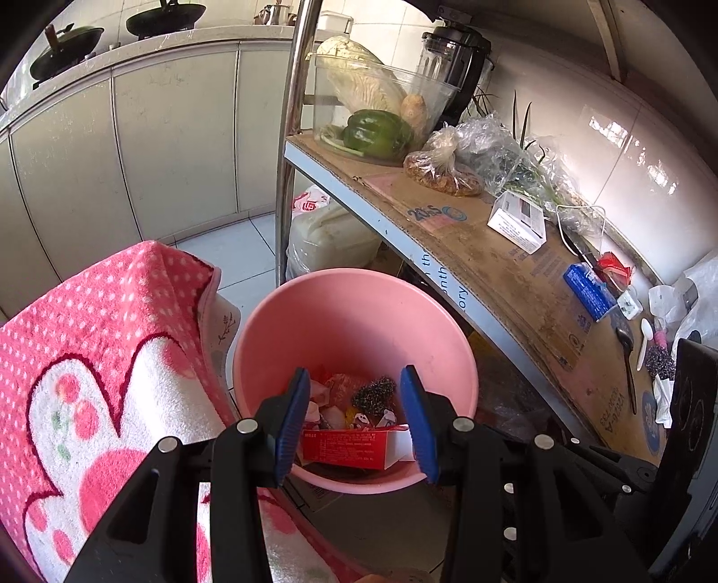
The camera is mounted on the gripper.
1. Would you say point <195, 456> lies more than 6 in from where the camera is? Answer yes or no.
No
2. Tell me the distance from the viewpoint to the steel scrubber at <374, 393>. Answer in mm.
381 mm
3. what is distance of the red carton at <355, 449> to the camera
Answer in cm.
26.8 cm
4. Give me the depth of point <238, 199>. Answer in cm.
93.6 cm
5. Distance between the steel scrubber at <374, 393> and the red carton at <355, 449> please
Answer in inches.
4.7 in
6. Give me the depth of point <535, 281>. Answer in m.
0.252 m
